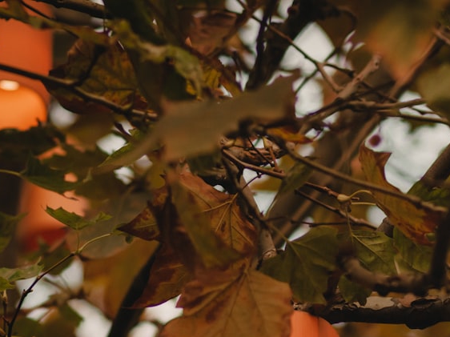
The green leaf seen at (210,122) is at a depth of 1.097m.
